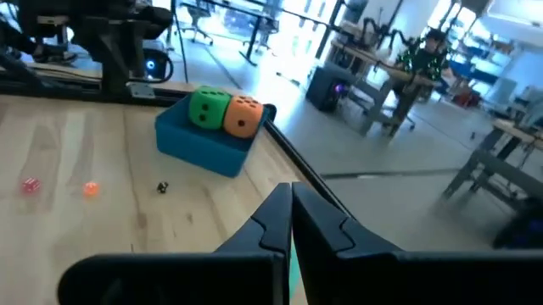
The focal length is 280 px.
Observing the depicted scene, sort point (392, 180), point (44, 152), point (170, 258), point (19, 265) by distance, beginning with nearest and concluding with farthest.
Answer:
1. point (170, 258)
2. point (19, 265)
3. point (44, 152)
4. point (392, 180)

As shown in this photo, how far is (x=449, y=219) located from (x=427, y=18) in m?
2.636

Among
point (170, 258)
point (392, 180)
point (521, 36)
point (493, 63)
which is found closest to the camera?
point (170, 258)

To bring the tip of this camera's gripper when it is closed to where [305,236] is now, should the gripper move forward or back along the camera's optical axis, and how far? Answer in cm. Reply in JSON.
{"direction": "back", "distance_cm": 2.6}

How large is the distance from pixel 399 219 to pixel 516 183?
1.484 metres

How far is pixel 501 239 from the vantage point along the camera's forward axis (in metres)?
2.434

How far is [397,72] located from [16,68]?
3559 mm

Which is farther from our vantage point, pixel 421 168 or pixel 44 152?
pixel 421 168

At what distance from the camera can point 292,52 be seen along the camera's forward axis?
15.939ft

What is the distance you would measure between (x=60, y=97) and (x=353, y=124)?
3614 mm

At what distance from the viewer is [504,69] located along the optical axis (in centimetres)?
428.0

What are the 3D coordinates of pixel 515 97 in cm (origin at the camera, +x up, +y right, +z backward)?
(80.3, 376.9, -418.7)

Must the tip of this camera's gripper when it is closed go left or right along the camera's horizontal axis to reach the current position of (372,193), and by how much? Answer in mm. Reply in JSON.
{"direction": "right", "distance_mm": 888}

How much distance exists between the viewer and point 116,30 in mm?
386

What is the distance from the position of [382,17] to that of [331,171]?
8.374 feet

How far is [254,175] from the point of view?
566 mm

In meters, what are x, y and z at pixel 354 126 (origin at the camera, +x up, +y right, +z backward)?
(0.322, 1.152, -3.756)

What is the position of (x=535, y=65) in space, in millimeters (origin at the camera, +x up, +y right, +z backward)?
(1233, 3882, -3992)

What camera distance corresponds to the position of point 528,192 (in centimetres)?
261.2

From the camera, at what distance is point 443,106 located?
477.2 centimetres

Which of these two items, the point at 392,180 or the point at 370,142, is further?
the point at 370,142

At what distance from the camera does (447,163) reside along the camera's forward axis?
3.583m

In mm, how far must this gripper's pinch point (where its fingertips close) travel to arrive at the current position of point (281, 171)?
501

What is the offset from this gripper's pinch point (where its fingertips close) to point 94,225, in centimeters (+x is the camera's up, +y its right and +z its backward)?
(-8.0, -23.9, -24.9)

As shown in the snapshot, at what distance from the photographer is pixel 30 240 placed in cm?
31.7

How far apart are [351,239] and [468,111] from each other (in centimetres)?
564.9

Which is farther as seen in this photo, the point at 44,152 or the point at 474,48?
the point at 474,48
